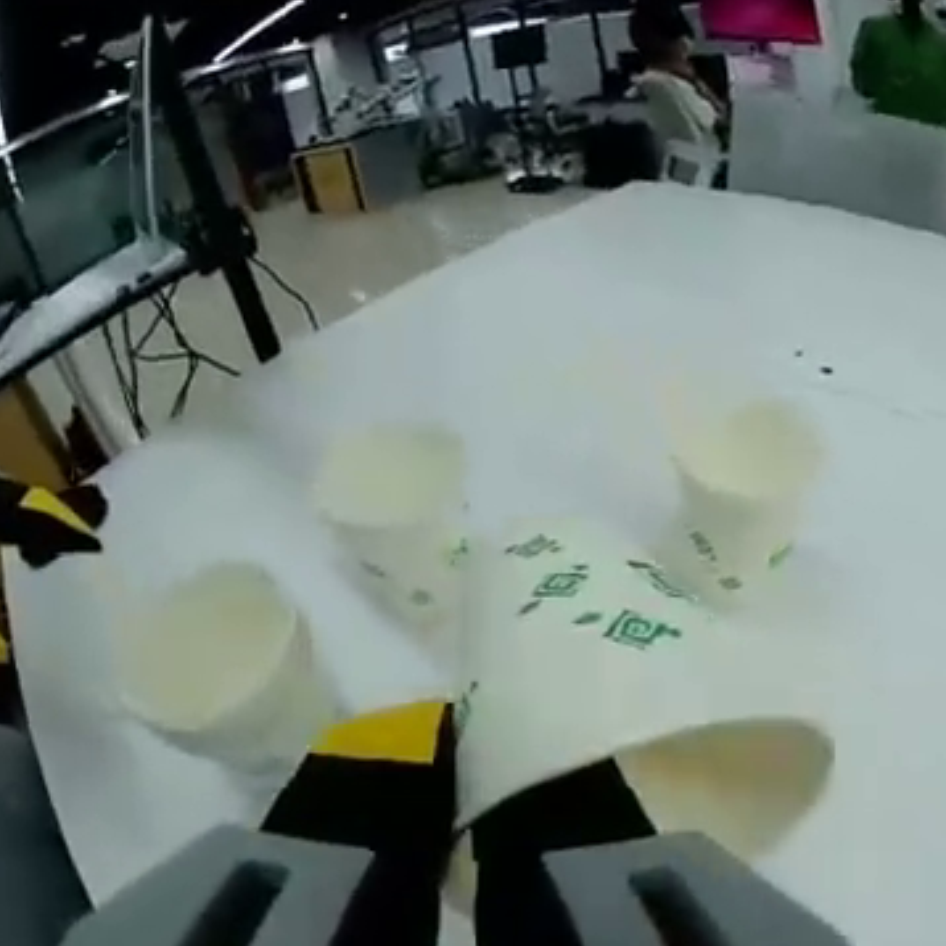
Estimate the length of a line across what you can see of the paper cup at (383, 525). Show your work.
Physical size ≈ 5.9 cm
Opposite edges: (328, 525), (461, 525)
Size in the image = 461 - 328 = 133 px
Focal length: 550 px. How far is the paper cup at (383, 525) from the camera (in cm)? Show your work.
Distance = focal length × physical size / size in the image = 550 × 5.9 / 133 = 24.4 cm
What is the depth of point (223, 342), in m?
2.658
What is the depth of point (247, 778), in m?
0.211
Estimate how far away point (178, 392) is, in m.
2.326
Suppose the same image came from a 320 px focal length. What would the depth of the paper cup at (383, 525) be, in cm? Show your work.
Distance = focal length × physical size / size in the image = 320 × 5.9 / 133 = 14.2 cm
